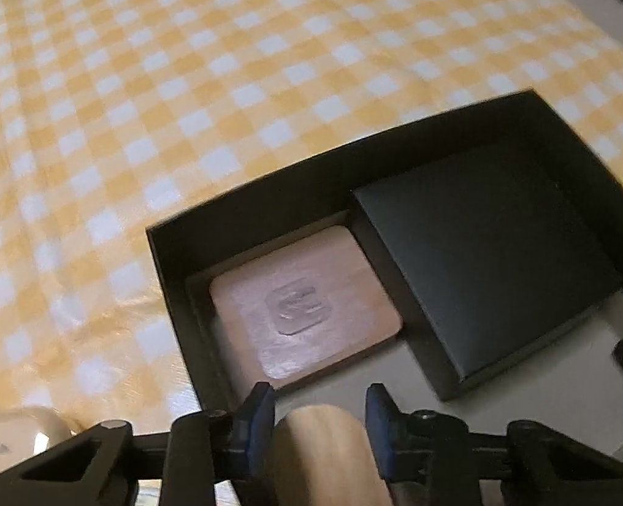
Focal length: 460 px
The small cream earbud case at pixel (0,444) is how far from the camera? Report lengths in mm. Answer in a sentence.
The estimated depth of the small cream earbud case at pixel (0,444) from the camera is 154 mm.

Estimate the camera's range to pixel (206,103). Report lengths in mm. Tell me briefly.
From the lens, pixel (206,103) is about 285 mm away.

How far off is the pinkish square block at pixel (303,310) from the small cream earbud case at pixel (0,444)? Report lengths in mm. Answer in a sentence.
The 3D distance between the small cream earbud case at pixel (0,444) and the pinkish square block at pixel (303,310) comes to 154 mm.

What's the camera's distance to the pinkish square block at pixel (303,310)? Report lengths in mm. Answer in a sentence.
The estimated depth of the pinkish square block at pixel (303,310) from the camera is 206 mm.

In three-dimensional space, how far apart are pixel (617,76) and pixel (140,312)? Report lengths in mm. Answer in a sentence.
The vector from pixel (617,76) to pixel (140,312) has a length of 398 mm.

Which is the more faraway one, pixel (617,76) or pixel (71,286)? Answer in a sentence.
Of pixel (617,76) and pixel (71,286), the one sitting further away is pixel (617,76).

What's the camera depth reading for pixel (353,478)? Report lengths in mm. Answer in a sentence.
From the viewpoint of this photo, pixel (353,478) is 156 mm away.

